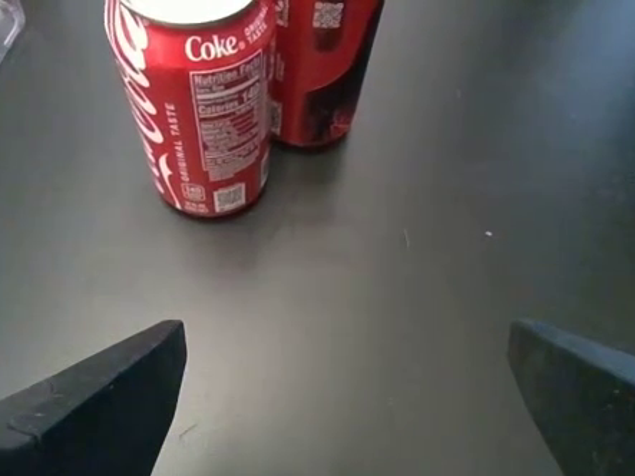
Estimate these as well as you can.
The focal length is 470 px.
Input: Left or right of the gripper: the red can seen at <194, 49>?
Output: Left.
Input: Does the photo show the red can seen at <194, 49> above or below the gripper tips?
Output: Above.
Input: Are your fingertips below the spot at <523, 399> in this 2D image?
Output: No.
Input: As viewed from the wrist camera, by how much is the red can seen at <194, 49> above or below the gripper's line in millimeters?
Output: 70 mm up.
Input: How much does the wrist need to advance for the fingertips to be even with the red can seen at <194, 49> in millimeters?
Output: Approx. 81 mm.
